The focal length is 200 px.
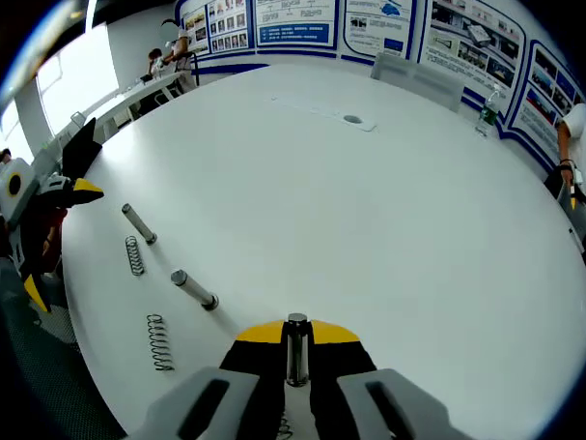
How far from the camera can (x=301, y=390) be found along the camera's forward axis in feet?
0.373

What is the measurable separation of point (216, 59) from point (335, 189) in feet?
12.112

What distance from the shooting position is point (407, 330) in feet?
0.450

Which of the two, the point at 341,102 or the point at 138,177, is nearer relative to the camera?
the point at 138,177

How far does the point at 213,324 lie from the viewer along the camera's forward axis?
0.147 metres

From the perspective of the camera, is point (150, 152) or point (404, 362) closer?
point (404, 362)

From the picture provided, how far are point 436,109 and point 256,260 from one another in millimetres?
792

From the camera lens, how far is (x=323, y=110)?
40.3 centimetres

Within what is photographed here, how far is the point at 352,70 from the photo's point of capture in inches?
63.20

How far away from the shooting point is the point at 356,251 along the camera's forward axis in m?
0.189

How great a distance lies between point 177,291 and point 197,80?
2.726 metres

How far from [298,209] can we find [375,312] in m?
0.132

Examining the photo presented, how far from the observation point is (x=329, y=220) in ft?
0.700

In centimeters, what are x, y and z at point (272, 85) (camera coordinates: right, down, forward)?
(-6.8, -43.4, 55.6)

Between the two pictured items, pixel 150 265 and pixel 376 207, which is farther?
pixel 376 207

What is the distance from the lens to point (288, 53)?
1.845 metres

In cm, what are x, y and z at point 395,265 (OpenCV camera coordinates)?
(9.9, 4.4, 17.7)

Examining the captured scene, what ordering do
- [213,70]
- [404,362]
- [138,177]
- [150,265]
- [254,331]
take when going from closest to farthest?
[254,331] → [404,362] → [150,265] → [138,177] → [213,70]

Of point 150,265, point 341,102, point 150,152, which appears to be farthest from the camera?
point 341,102

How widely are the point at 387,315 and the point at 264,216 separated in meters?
0.157

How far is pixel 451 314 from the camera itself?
5.46 inches

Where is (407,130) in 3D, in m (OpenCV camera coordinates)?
(0.251, -0.201, 0.367)

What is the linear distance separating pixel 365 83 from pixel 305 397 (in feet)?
2.904
